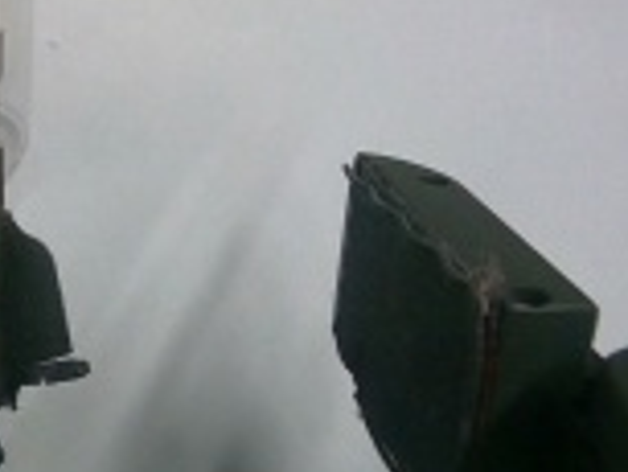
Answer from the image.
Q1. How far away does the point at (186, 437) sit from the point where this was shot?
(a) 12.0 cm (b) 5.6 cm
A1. a

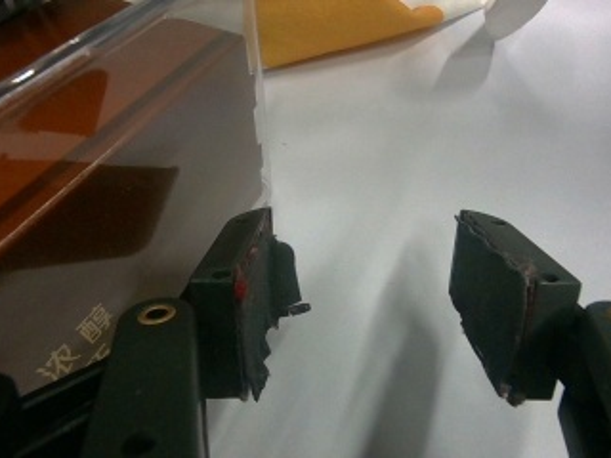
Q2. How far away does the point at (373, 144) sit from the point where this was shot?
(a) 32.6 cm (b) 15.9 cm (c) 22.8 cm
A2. b

